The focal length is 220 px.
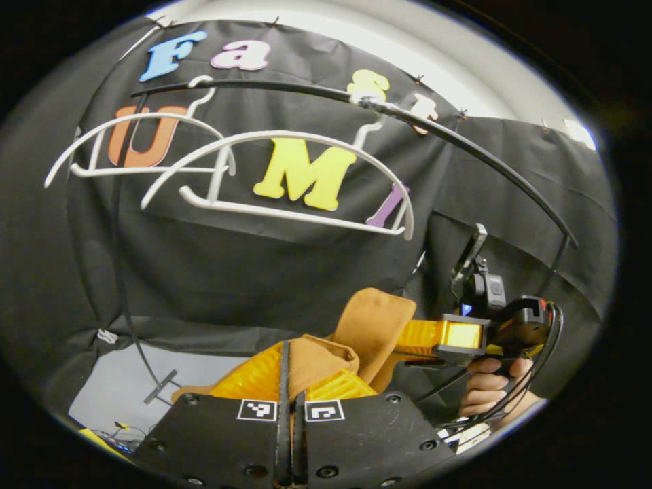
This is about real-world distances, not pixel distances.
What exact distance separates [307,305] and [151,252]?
0.722 m

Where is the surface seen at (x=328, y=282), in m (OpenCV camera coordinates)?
(0.013, 0.189, 0.931)

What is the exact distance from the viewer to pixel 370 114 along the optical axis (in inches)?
27.23

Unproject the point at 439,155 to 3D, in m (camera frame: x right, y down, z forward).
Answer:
(0.551, -0.465, 0.843)

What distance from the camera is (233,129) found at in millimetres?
586

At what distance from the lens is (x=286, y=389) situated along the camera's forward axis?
0.076 meters

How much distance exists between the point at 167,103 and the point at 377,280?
124.8 cm

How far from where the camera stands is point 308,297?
93.5 centimetres

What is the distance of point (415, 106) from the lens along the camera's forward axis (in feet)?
2.293

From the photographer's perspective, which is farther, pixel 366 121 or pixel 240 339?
pixel 240 339

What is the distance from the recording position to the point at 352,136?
71.5 centimetres

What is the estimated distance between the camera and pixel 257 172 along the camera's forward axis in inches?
26.57

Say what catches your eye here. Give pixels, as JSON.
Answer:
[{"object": "grey floor", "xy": [127, 386]}, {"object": "black rail", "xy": [473, 145]}, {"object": "brown garment", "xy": [371, 320]}]

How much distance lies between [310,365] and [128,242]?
2.907ft

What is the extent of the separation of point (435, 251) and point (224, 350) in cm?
121.5

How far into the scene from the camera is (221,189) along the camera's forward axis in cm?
65.8

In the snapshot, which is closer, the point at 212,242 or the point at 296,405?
the point at 296,405

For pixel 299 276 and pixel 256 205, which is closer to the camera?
pixel 256 205
